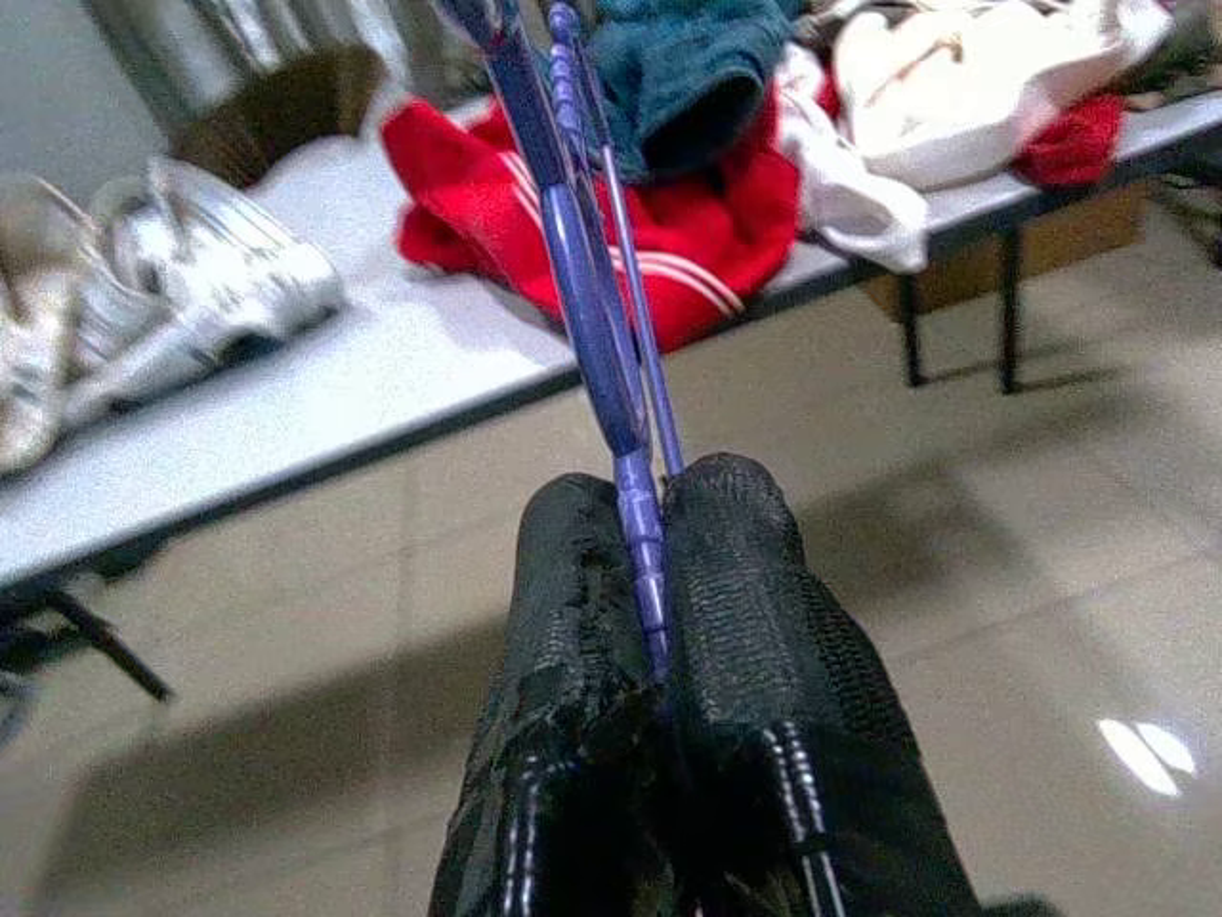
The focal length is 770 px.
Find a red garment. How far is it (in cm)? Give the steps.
Position in the image: (1075, 148)
Edges: (1056, 121), (1104, 175)
Span in pixels = √((1104 - 1056)² + (175 - 121)²) = 72 px
Physical span ≈ 3.7 cm
Distance = focal length · physical span / span in pixels = 770 · 3.7 / 72 = 39.6 cm
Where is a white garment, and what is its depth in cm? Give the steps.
Position in the image: (867, 214)
Edges: (781, 108), (906, 272)
Span in pixels = √((906 - 781)² + (272 - 108)²) = 206 px
Physical span ≈ 10.7 cm
Distance = focal length · physical span / span in pixels = 770 · 10.7 / 206 = 40.0 cm
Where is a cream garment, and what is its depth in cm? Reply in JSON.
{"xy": [948, 90], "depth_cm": 40.2}
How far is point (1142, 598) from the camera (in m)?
0.970
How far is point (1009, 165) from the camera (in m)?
0.414
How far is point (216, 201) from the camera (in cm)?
49.0
